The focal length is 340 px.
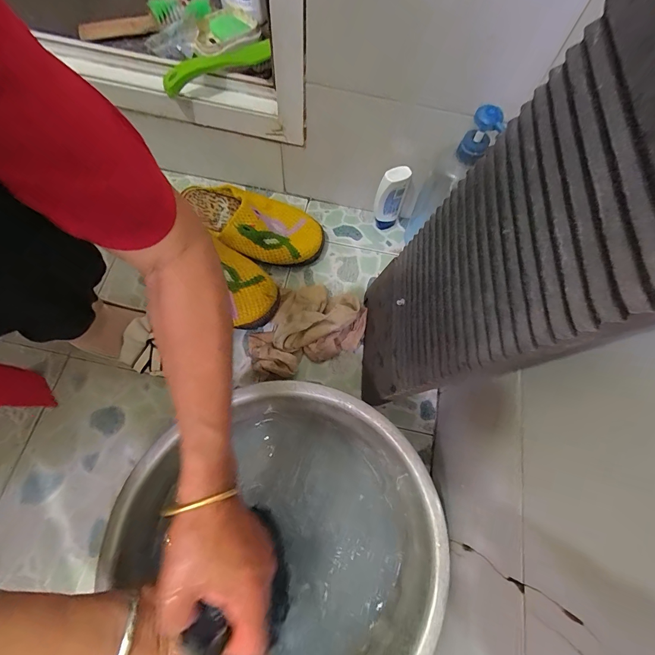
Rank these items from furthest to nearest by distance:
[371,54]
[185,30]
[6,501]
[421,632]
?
1. [185,30]
2. [6,501]
3. [371,54]
4. [421,632]

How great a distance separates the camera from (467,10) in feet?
0.760

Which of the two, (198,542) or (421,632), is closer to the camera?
(198,542)

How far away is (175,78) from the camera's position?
1.649 ft

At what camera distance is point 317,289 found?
559 millimetres

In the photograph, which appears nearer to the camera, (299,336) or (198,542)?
(198,542)

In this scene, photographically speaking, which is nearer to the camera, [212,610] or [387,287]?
[212,610]

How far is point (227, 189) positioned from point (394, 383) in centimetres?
44.5

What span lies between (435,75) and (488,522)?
1.494 feet

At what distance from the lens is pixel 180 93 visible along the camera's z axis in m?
0.528

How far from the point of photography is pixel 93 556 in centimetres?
45.5

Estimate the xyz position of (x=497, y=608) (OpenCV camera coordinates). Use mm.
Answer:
(142, 234, 286)

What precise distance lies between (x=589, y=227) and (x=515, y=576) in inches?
10.48

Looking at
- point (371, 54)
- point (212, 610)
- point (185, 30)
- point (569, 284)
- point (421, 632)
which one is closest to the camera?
point (569, 284)

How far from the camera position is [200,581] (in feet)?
0.807

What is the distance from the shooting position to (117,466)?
1.612 feet

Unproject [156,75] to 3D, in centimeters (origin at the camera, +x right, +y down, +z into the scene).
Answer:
(-27.3, -40.2, 54.9)

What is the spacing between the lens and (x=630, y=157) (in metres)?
0.169

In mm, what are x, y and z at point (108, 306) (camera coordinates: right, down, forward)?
(-326, -31, 512)

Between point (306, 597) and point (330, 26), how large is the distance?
67.8 centimetres

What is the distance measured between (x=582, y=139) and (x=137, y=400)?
1.933 feet

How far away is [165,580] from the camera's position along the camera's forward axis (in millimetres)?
242

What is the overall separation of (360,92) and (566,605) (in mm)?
580
